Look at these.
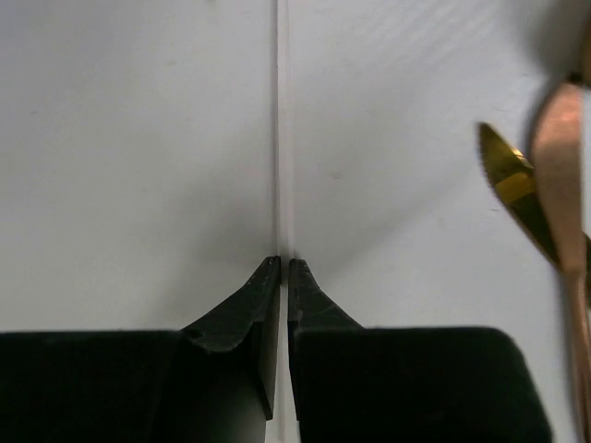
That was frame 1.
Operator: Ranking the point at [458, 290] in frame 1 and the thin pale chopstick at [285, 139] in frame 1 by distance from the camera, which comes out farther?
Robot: The point at [458, 290] in frame 1
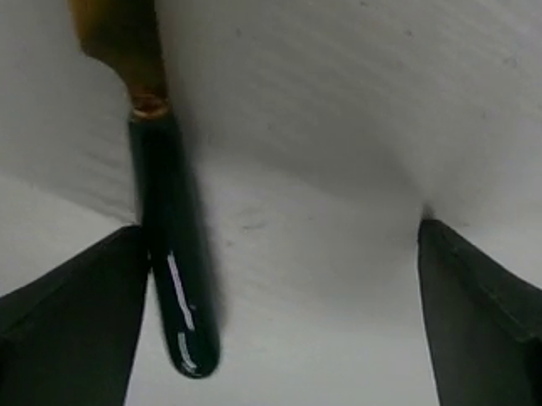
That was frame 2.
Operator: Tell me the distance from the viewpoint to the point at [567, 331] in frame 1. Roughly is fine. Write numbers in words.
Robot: Sixteen centimetres
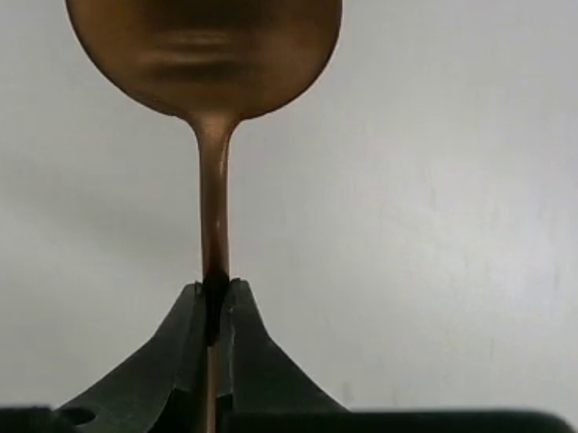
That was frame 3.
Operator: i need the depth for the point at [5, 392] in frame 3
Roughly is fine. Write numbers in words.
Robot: Thirty-one centimetres
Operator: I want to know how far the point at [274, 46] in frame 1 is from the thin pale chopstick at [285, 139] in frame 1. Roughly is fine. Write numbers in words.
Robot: Three centimetres
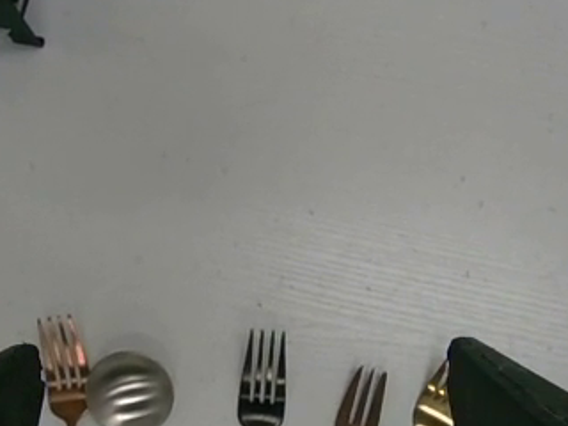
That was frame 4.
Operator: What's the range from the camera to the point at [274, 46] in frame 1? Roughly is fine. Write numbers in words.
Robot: Twelve centimetres
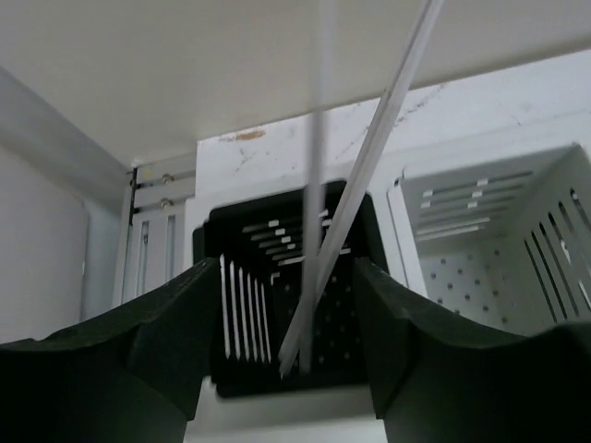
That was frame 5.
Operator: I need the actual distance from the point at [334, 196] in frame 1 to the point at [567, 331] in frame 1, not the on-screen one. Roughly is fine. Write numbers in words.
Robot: Twelve centimetres
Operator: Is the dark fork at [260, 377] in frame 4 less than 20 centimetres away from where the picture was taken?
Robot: No
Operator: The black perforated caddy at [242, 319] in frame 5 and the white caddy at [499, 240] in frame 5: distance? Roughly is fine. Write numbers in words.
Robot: Seventeen centimetres
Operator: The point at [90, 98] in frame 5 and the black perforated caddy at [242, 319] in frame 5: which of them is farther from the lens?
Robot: The point at [90, 98] in frame 5
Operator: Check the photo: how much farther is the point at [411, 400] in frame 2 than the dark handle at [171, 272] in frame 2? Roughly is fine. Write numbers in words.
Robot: Four centimetres
